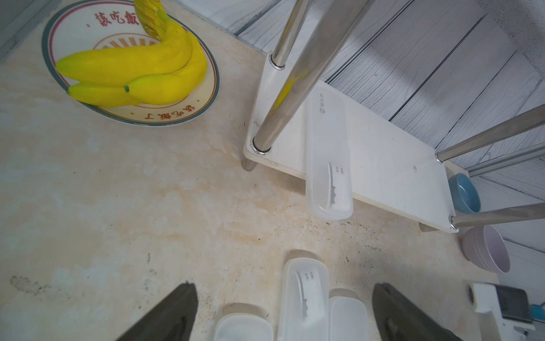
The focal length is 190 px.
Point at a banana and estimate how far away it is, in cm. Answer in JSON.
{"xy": [108, 66], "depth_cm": 19.9}
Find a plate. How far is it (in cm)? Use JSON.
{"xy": [91, 24], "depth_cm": 25.8}
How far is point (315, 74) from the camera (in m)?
0.156
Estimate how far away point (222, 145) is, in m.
0.305
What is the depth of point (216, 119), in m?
0.314
